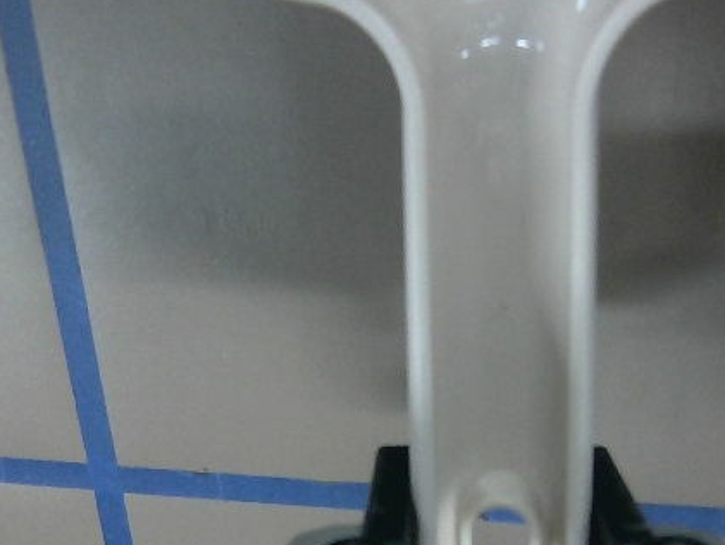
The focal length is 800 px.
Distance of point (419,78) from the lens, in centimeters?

17 centimeters

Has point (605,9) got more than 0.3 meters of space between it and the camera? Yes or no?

No

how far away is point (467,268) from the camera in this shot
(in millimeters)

173 millimeters

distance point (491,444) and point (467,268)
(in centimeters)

4 centimeters

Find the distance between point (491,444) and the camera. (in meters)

0.17 meters

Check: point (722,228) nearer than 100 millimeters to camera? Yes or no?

No

